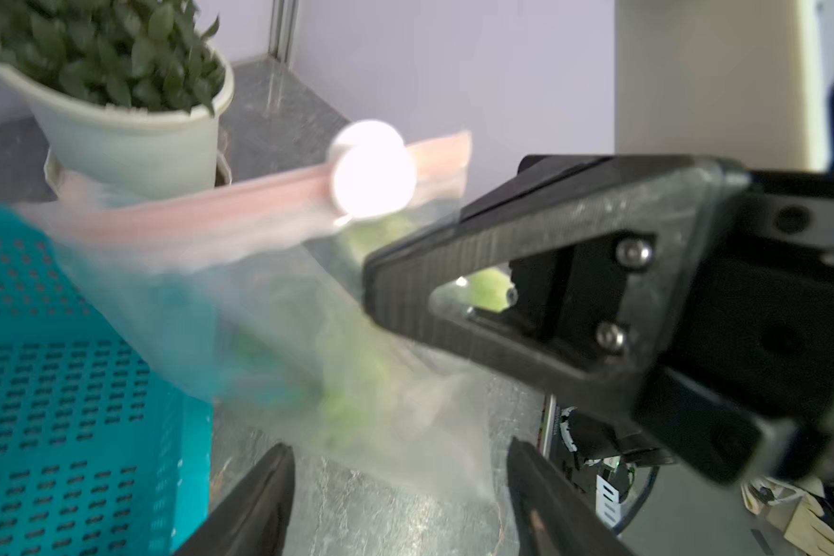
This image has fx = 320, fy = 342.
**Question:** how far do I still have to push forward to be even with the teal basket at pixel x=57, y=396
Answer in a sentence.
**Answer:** Depth-wise, along the approach, the teal basket at pixel x=57, y=396 lies in front of the fingers by 12.6 cm.

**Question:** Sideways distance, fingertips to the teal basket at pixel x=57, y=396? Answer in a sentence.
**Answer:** The off-center distance of the teal basket at pixel x=57, y=396 from the gripper centerline is 26.8 cm left.

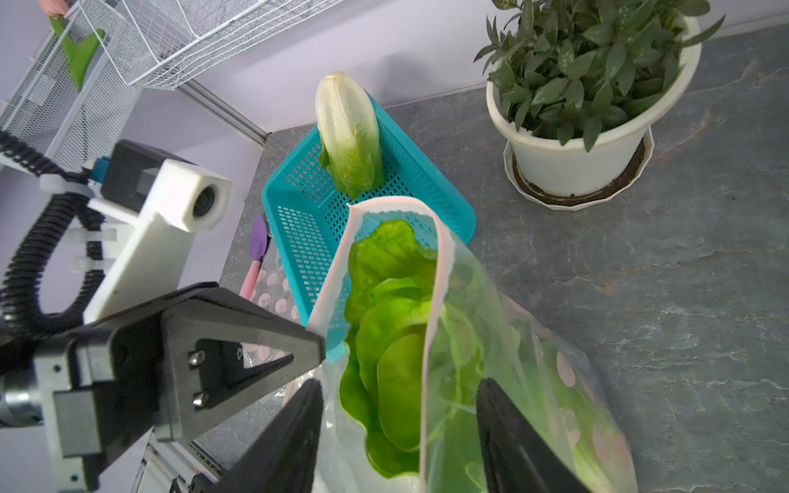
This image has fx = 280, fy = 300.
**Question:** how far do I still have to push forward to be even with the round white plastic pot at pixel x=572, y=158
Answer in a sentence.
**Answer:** Depth-wise, along the approach, the round white plastic pot at pixel x=572, y=158 lies in front of the fingers by 21.0 cm.

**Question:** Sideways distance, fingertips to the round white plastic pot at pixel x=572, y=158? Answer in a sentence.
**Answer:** The off-center distance of the round white plastic pot at pixel x=572, y=158 from the gripper centerline is 16.7 cm right.

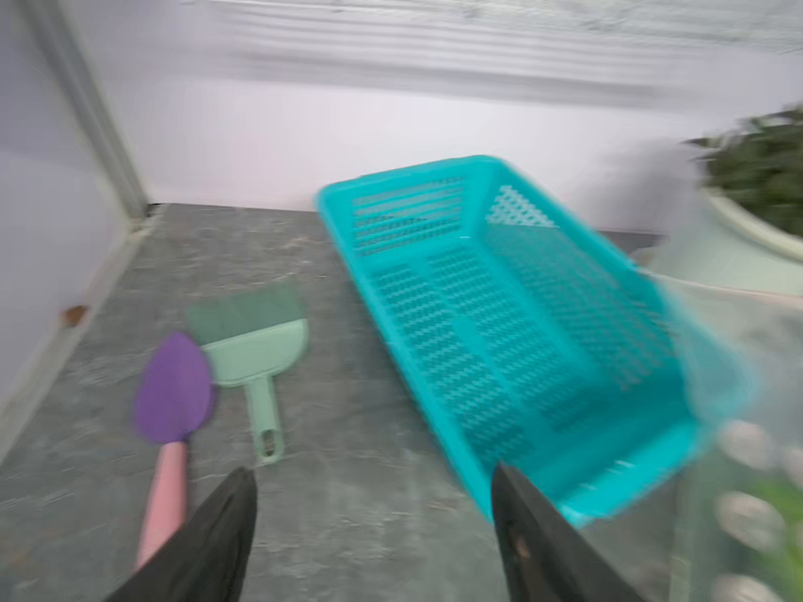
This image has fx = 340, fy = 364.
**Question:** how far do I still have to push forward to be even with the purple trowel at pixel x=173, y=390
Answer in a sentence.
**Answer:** Depth-wise, along the approach, the purple trowel lies in front of the fingers by 19.2 cm.

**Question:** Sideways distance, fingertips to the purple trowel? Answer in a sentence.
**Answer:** The off-center distance of the purple trowel from the gripper centerline is 18.8 cm left.

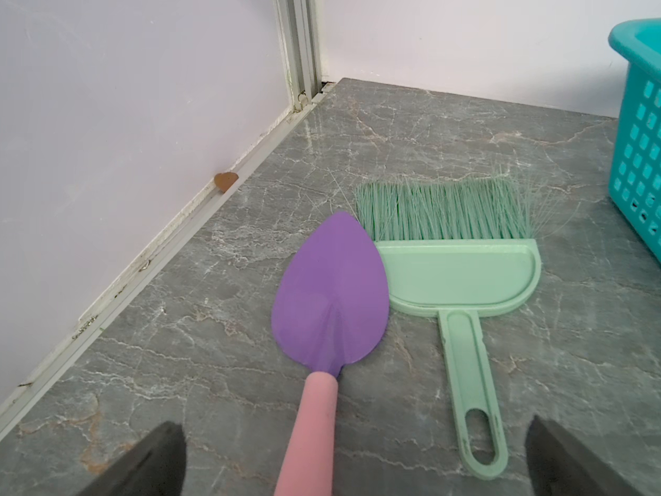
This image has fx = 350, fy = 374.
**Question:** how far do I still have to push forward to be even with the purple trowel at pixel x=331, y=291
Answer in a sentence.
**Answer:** Depth-wise, along the approach, the purple trowel at pixel x=331, y=291 lies in front of the fingers by 12.6 cm.

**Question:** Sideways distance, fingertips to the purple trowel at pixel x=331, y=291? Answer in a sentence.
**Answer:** The off-center distance of the purple trowel at pixel x=331, y=291 from the gripper centerline is 1.0 cm left.

